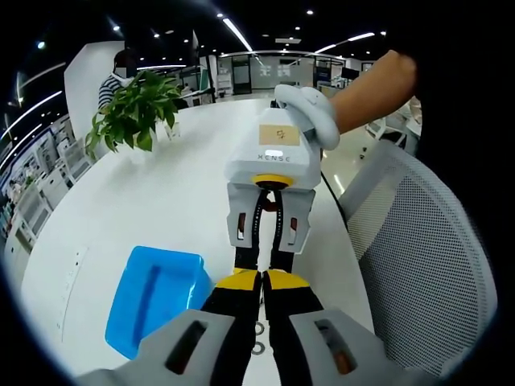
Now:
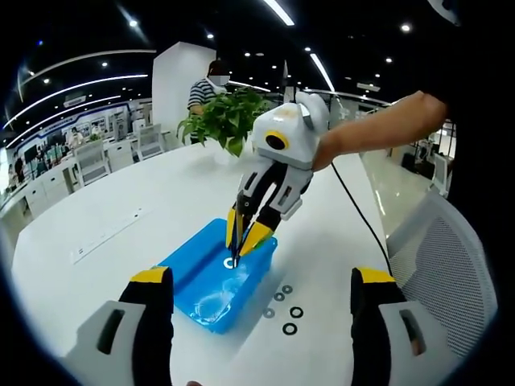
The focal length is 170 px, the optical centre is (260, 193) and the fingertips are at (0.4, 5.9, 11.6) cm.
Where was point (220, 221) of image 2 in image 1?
[141, 249]
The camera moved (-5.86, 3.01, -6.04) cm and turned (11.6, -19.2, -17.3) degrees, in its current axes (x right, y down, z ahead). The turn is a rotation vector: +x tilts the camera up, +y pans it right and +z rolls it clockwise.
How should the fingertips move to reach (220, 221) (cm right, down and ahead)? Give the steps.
Same point in image 1: (141, 249)
Lens distortion: too large to triangulate
Estimated depth ≈ 29.6 cm
Right of the camera ≈ -7.3 cm
Down from the camera ≈ 5.0 cm
From the fingertips = (right, down, depth) - fingertips = (-7.3, 5.0, 29.6) - (0.4, 5.9, 11.6) = (-7.7, -0.9, 18.0) cm
Between the fingers? no
